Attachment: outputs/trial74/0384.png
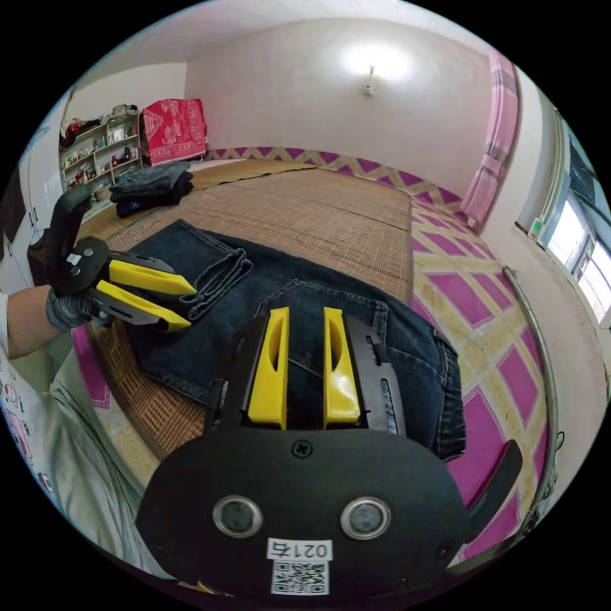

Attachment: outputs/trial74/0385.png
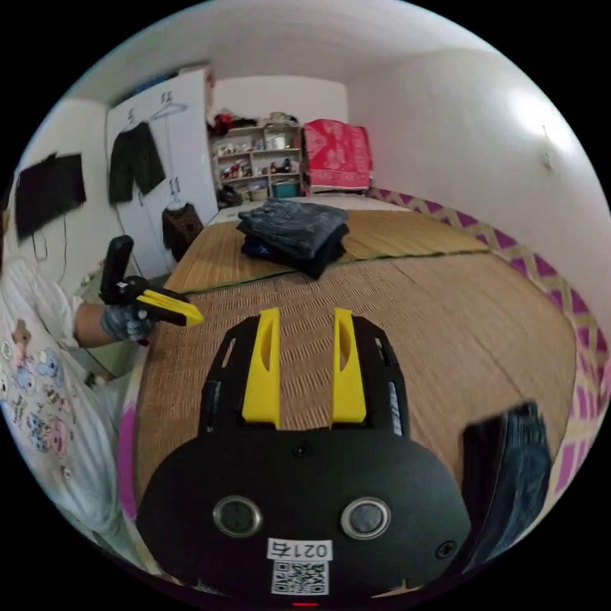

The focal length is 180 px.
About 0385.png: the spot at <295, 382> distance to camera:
0.33m.
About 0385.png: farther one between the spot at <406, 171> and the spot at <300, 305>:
The spot at <406, 171>.
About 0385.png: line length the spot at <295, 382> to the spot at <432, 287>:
0.58m.
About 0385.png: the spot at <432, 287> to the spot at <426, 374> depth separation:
0.23m.
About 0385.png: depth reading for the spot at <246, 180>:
2.22m.
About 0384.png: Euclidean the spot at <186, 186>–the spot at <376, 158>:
1.70m.
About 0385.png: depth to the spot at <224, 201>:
2.00m.
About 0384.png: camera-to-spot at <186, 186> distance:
0.64m.
